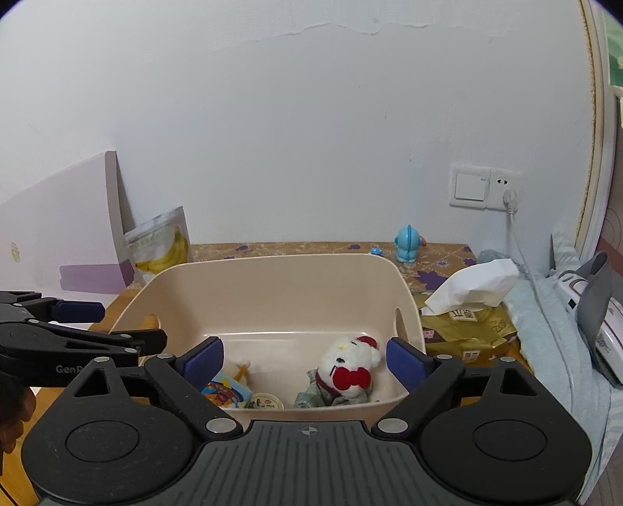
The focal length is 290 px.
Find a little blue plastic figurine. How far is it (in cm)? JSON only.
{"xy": [407, 243], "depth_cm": 50.3}
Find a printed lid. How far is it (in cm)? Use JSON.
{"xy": [267, 402], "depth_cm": 27.0}
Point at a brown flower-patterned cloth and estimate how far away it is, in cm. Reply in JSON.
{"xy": [440, 265], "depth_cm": 50.9}
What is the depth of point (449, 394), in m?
0.072
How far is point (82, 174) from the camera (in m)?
0.564
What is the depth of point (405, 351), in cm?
11.5
